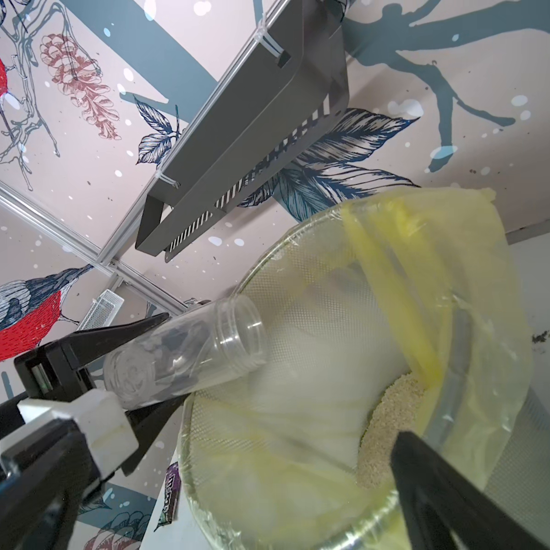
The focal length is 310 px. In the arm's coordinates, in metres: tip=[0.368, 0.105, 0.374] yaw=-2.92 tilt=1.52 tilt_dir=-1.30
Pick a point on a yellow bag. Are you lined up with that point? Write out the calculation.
Yellow bag: at (470, 266)
Spot straight below the gripper: (397, 541)
Gap right in the image: about 0.091 m
Gap up in the image: about 0.085 m
Image right, in the arm's axes = (cos(yaw), sin(yaw)) = (cos(-2.92), sin(-2.92)) = (-0.976, -0.220)
Image up, in the arm's axes = (-sin(yaw), cos(yaw)) = (0.220, -0.976)
Move = gap right * image right + gap up * image up = 0.091 * (-0.976, -0.220) + 0.085 * (0.220, -0.976) = (-0.070, -0.103) m
New position = tip + move = (0.368, 0.105) + (-0.070, -0.103) = (0.298, 0.002) m
Distance to move = sqrt((-0.070)^2 + (-0.103)^2) = 0.125 m
Lined up (within 0.02 m)? 0.125 >= 0.02, so no
